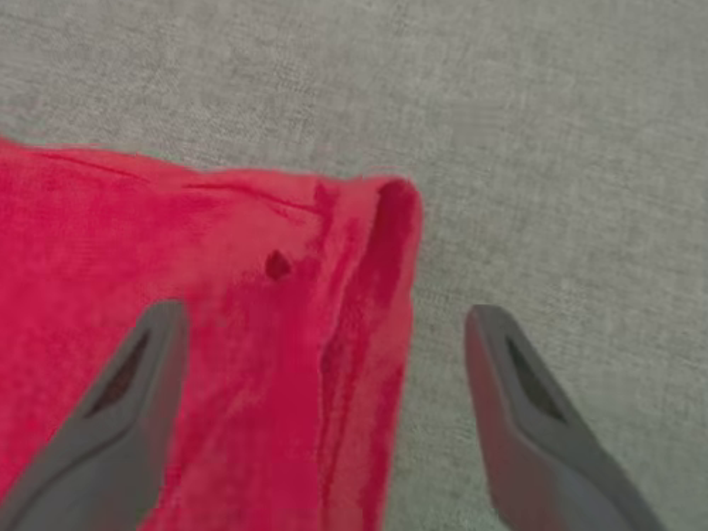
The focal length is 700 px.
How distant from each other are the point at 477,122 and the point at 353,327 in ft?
0.231

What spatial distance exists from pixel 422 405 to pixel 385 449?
0.050ft

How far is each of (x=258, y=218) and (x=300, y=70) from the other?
53 millimetres

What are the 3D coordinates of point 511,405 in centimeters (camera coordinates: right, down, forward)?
(2.0, 1.7, 8.9)

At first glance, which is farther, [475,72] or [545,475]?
[475,72]

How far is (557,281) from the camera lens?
0.174 m

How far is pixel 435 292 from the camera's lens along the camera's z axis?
17.0cm

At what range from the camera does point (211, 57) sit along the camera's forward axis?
19.6cm

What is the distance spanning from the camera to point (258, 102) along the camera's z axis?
0.190 m

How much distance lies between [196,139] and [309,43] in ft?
0.150

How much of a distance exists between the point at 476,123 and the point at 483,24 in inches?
1.47

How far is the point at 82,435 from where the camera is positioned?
81mm

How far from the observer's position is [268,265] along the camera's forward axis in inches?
6.46

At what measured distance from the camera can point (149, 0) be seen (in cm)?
20.5

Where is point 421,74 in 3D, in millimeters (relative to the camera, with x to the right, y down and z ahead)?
(19, -54, 199)

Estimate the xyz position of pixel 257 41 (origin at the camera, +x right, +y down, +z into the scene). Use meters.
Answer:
(-0.027, -0.065, 0.200)

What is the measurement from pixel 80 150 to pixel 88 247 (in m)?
0.029

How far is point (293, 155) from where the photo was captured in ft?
0.599

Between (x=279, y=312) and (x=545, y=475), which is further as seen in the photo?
(x=279, y=312)

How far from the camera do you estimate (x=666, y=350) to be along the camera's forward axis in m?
0.169
